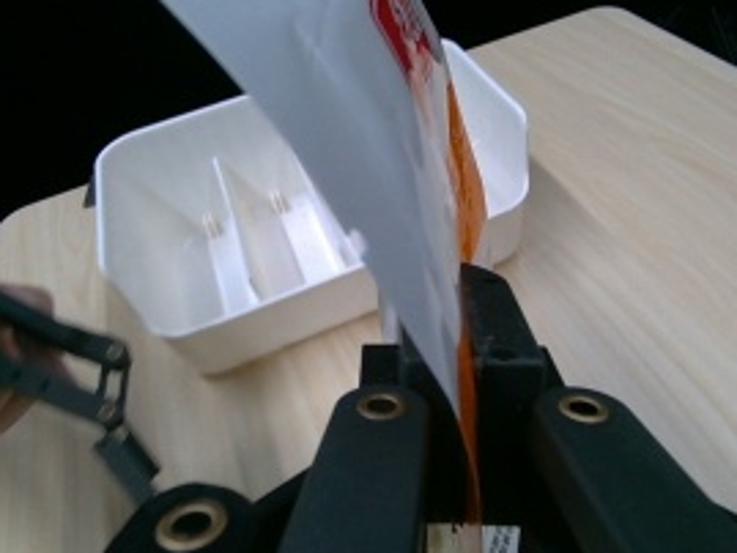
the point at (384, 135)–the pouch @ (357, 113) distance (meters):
0.005
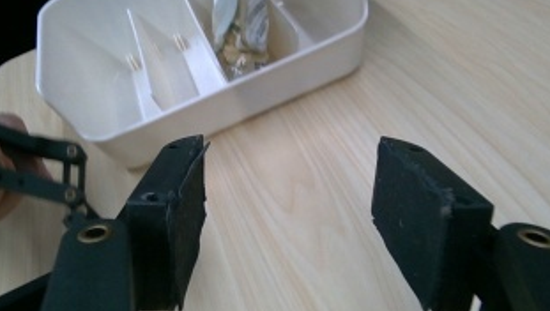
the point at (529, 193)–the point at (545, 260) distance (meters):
0.197
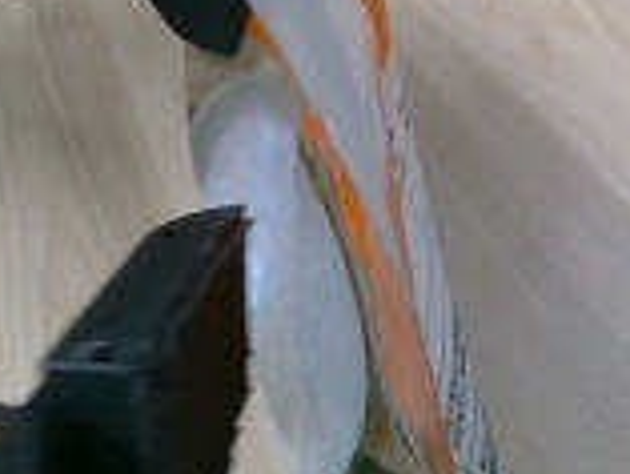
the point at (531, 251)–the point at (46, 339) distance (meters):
0.143
